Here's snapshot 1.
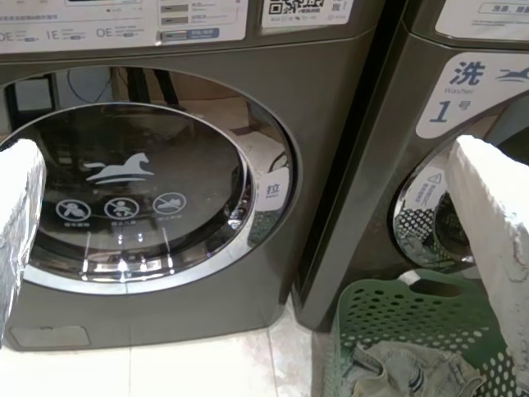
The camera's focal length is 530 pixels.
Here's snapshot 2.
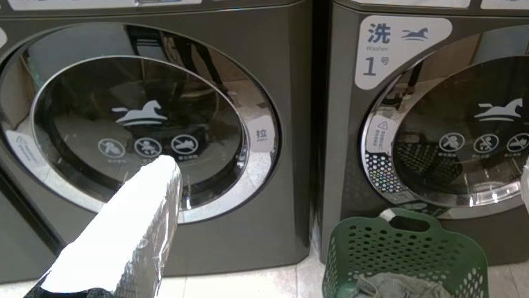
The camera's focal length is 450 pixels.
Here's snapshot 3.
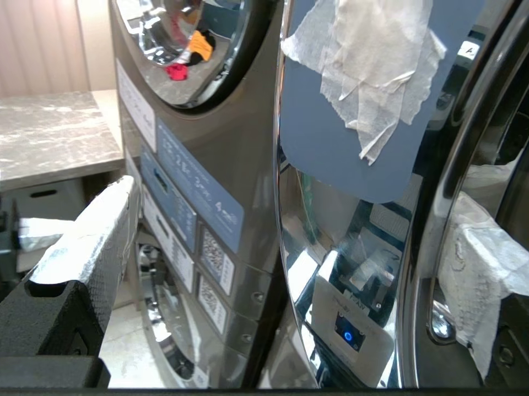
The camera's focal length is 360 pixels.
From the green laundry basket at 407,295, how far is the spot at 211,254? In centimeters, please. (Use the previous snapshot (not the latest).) approx 55.9 cm
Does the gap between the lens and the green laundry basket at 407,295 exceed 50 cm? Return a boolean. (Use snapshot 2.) true
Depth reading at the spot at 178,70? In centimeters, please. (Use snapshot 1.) Roughly 61.7 cm.
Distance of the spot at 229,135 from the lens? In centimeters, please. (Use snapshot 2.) Depth: 97.4 cm.
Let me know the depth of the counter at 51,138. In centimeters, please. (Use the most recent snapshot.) Roughly 111.2 cm.
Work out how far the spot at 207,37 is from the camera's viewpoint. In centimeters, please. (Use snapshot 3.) 44.0 cm, roughly.
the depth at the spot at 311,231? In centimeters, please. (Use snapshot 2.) About 142.6 cm.
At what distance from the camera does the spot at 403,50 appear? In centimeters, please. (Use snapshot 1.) Maybe 68.0 cm.
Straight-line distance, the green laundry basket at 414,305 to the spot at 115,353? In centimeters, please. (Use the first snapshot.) That's roughly 67.9 cm.
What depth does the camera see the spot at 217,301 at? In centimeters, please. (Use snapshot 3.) Roughly 68.3 cm.
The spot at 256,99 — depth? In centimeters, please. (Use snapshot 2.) Its depth is about 89.6 cm.
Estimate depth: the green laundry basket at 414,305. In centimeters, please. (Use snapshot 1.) It's roughly 114.8 cm from the lens.
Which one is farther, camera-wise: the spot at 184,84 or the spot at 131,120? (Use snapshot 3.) the spot at 131,120
